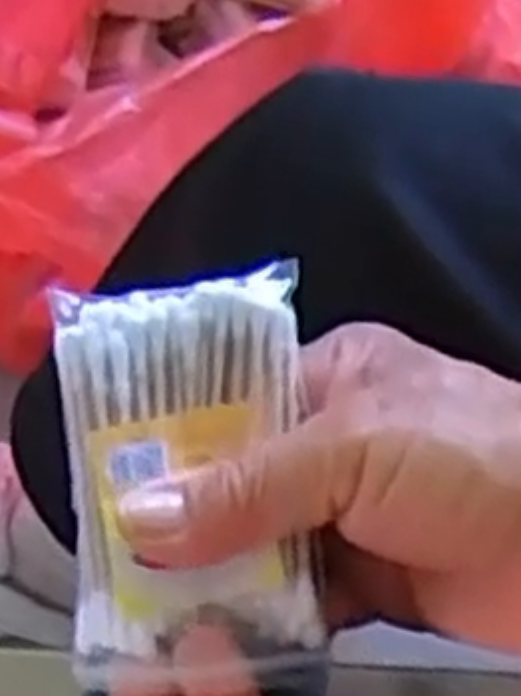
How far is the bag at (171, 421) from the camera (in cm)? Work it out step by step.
Opposite edges: (171, 288), (203, 679)
Actual size ≈ 9.3 cm
Apparent size = √((203 - 171)² + (679 - 288)²) = 392 px
Focal length ≈ 1480 px
Distance from the camera = focal length · actual size / apparent size = 1480 · 9.3 / 392 = 35.1 cm
